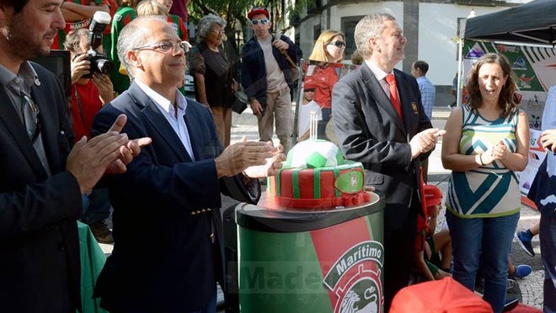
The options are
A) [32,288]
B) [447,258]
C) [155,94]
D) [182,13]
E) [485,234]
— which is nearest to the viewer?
[32,288]

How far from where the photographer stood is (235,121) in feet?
26.1

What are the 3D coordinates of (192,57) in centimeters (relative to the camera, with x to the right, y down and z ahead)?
(-87, -100, 596)

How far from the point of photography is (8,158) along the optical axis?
159cm

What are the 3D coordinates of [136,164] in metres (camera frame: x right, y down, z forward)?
(-0.48, 0.03, 2.03)

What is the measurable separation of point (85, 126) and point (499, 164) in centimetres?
287

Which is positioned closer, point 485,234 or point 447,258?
point 485,234

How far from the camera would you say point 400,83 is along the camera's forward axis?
132 inches

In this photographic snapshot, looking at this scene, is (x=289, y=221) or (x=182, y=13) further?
(x=182, y=13)

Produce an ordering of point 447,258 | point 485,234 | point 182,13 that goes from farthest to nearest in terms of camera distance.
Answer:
point 182,13
point 447,258
point 485,234

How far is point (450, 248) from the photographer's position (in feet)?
14.3

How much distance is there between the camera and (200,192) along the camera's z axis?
1.98 metres

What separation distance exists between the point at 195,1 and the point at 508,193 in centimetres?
1800

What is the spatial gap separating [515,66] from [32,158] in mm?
7817

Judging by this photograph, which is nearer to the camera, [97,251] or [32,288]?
[32,288]

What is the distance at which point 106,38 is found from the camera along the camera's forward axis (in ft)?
16.1

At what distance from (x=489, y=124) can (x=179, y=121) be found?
2.04 meters

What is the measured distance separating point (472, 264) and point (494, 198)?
16.3 inches

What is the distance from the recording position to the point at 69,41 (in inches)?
159

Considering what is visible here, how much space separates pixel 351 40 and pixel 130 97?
82.1ft

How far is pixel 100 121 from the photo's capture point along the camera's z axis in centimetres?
212

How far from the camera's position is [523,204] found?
22.6 feet

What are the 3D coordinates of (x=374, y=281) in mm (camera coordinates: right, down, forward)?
(463, 598, 2782)
